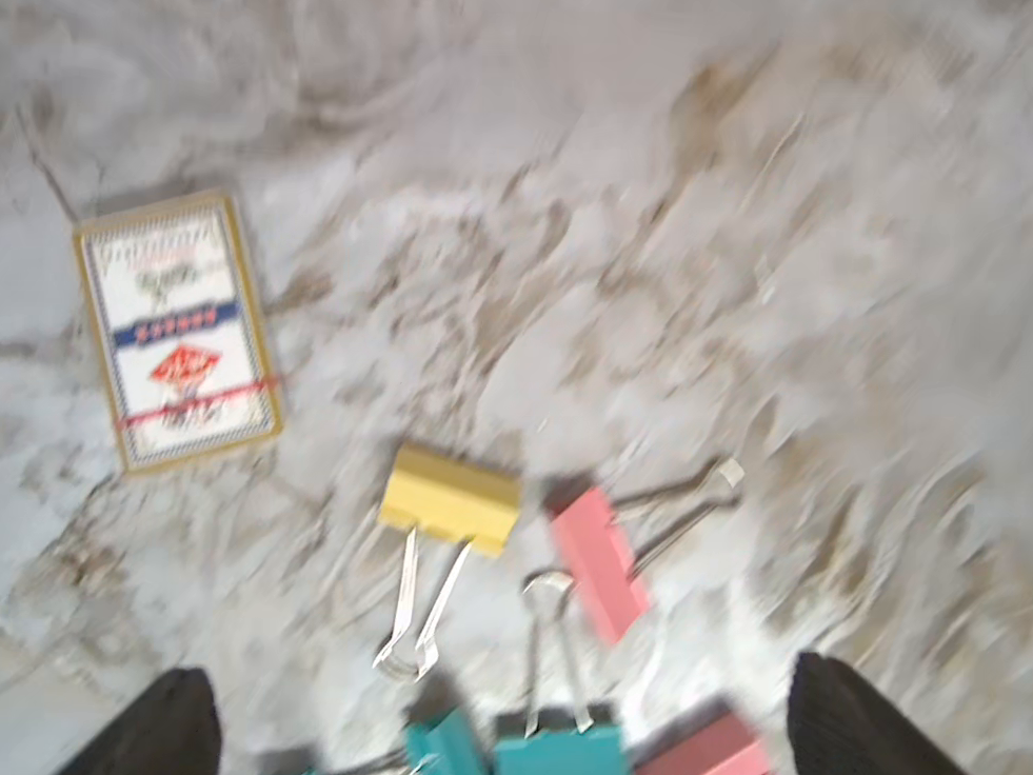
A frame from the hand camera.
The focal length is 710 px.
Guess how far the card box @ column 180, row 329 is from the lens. I'd say 26.5 cm.
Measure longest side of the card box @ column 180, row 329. It measures roughly 9.1 cm.
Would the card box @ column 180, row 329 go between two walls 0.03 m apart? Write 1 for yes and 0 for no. 0
